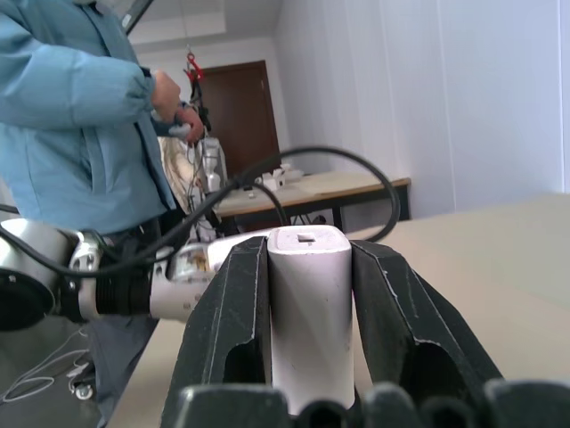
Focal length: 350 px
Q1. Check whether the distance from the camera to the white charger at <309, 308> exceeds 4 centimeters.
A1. yes

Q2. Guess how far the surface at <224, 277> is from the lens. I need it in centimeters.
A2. Roughly 7.2 centimeters.

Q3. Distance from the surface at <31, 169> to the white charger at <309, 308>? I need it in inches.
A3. 32.2 inches or so.

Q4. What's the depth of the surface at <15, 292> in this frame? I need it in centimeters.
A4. About 23.9 centimeters.

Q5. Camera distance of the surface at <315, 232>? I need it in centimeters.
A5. About 9.8 centimeters.

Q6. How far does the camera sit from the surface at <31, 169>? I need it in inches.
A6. Depth: 28.1 inches.

